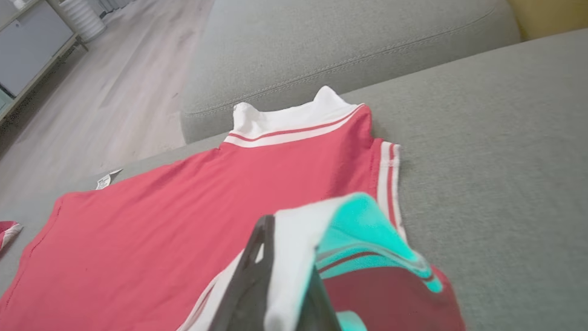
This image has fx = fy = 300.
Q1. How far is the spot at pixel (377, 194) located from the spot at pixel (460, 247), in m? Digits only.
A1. 0.06

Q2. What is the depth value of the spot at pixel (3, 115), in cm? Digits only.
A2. 174

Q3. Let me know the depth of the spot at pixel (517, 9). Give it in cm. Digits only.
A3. 46

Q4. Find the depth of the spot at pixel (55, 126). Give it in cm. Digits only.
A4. 171

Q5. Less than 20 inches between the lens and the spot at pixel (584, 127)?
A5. Yep

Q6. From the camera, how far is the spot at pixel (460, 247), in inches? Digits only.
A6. 7

